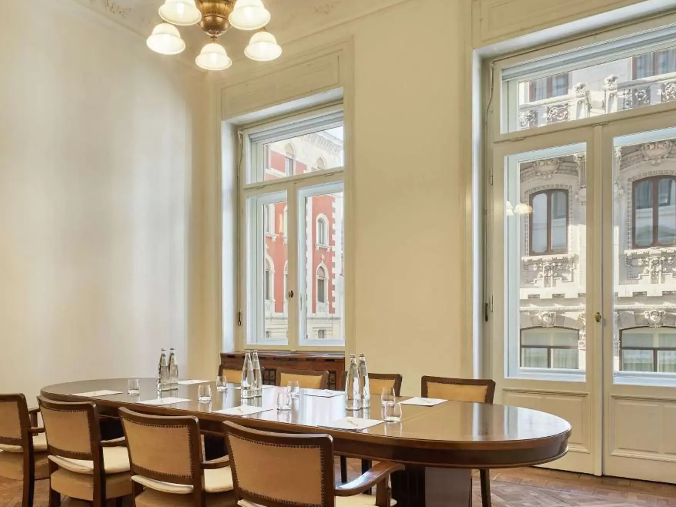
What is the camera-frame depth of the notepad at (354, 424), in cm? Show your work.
Edge pixels: (327, 426), (381, 420)
Real size parallel to the image plane: about 23.4 cm
Size in the image = sqrt((381 - 327)^2 + (426 - 420)^2) = 54 px
Focal length: about 650 px
Distance from the camera = focal length * real size / size in the image = 650 * 23.4 / 54 = 281.7 cm
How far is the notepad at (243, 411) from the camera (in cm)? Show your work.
Edge pixels: (216, 411), (267, 411)
Real size parallel to the image plane: about 25.4 cm
Size in the image = 267 - 216 = 51 px
Distance from the camera = focal length * real size / size in the image = 650 * 25.4 / 51 = 323.7 cm
